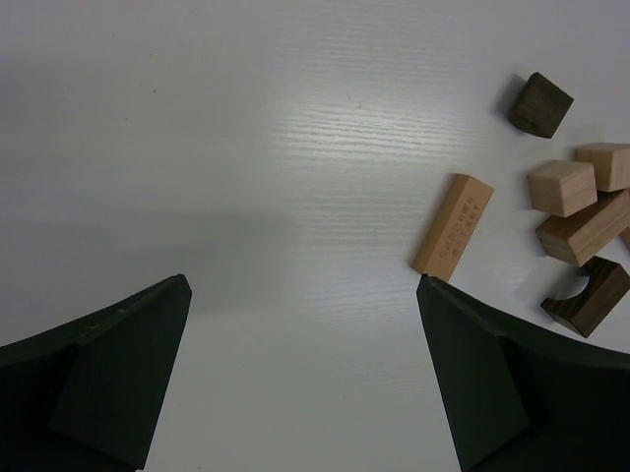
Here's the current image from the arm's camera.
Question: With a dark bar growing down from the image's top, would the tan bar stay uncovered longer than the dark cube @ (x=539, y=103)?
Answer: Yes

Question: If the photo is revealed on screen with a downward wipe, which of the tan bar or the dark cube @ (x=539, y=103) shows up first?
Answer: The dark cube

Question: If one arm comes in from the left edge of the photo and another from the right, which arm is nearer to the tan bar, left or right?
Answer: Right

